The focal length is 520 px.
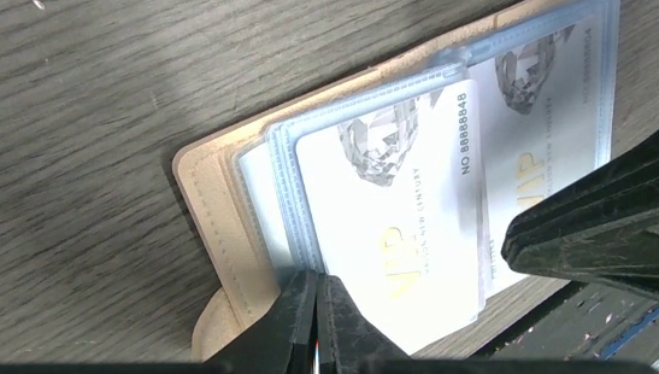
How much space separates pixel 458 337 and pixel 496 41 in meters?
0.114

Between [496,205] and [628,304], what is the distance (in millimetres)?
154

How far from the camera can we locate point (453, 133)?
15.6 centimetres

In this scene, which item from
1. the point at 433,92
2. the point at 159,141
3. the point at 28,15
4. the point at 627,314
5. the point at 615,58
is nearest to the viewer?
the point at 28,15

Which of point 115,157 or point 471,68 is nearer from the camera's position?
point 115,157

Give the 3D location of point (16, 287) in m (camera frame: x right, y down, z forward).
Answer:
(-0.070, 0.022, 0.113)

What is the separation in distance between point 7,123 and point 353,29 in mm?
82

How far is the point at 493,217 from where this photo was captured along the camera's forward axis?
0.587ft

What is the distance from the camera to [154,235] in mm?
126

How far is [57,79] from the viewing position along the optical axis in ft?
0.344

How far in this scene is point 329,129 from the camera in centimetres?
13.6

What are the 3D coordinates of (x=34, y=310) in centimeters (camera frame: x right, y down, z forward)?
(-6.8, 2.8, 11.7)

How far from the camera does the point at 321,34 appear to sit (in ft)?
0.433

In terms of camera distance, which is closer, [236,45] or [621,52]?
[236,45]

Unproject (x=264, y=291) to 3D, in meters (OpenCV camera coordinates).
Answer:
(-0.018, 0.029, 0.144)

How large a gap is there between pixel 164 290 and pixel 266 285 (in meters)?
0.028

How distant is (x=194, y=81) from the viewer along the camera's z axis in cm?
11.9

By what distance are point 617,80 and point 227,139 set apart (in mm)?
158

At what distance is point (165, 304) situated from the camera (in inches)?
5.26

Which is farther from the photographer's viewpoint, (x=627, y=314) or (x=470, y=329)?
(x=627, y=314)

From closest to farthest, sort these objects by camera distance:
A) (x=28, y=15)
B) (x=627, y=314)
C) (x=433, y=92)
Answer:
(x=28, y=15)
(x=433, y=92)
(x=627, y=314)

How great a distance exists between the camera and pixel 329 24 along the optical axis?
132mm
